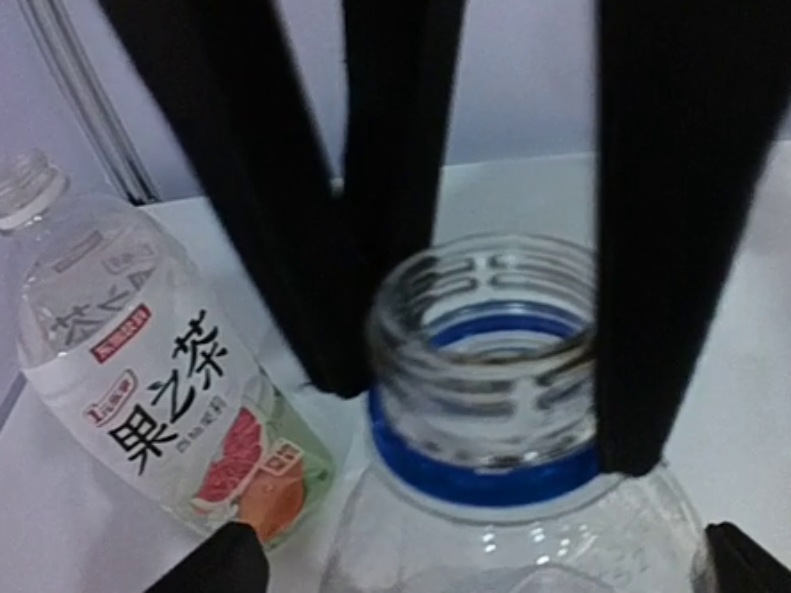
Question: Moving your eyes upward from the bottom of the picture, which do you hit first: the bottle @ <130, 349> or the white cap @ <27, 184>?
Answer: The bottle

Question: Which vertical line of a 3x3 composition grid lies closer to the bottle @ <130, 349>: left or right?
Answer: Left

